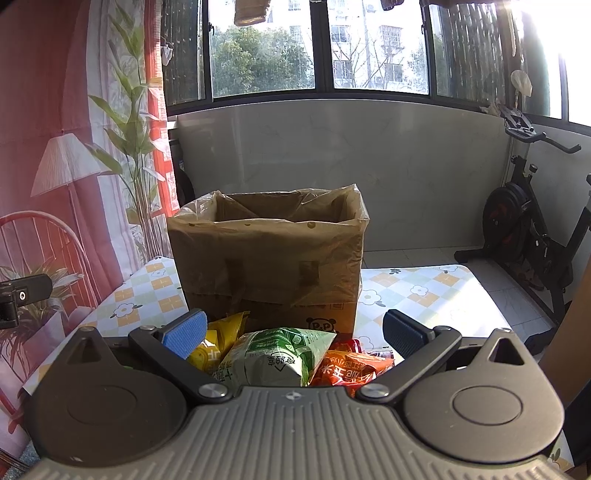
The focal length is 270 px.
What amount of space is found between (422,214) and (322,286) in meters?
1.547

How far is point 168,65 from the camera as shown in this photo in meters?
1.452

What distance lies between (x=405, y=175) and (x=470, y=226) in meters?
0.661

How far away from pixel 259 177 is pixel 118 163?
102.0cm

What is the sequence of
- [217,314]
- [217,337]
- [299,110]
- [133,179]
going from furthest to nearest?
1. [299,110]
2. [133,179]
3. [217,314]
4. [217,337]

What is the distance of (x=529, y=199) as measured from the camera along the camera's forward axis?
110.9cm

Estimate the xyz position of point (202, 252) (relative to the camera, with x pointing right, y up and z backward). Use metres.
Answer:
(-0.137, -0.014, -0.403)

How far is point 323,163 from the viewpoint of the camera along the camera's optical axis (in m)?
1.575

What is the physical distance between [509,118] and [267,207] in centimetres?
150.3

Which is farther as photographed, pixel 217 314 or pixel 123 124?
pixel 123 124

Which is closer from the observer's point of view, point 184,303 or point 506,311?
point 184,303

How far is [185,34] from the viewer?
1355mm

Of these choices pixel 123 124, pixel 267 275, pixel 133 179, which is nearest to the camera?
pixel 267 275

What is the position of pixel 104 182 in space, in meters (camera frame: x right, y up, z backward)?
(-0.513, 0.165, -0.611)

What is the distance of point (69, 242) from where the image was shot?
499 mm

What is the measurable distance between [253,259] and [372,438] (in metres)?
0.358

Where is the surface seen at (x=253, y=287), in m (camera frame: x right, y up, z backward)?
(-0.060, -0.067, -0.412)

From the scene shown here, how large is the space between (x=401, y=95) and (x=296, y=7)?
2.921 ft

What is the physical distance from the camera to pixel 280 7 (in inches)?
50.12

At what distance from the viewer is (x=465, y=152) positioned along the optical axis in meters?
1.484

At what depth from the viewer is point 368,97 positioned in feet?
4.864

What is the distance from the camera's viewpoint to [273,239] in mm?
371

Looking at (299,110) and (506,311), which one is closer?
(506,311)
